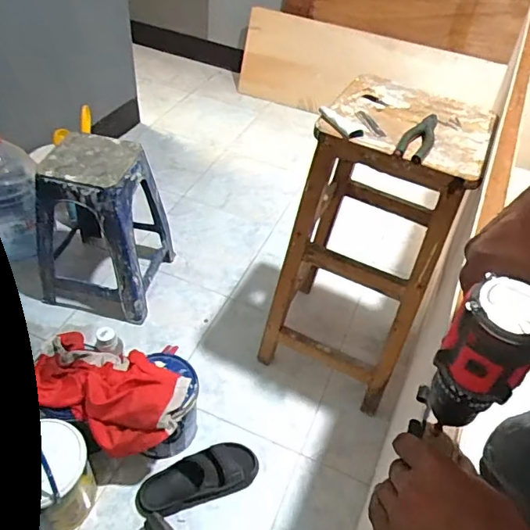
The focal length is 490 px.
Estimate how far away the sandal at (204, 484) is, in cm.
116.5
